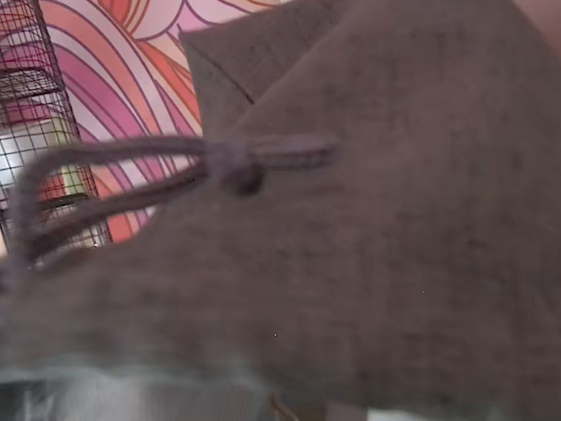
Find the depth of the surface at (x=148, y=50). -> 689 mm
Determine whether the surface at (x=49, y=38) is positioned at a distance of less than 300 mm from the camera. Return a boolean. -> False
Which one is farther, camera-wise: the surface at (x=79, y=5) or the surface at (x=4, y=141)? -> The surface at (x=79, y=5)
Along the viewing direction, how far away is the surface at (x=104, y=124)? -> 686 mm
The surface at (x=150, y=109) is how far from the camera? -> 691 mm
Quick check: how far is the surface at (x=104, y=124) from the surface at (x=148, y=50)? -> 105 mm
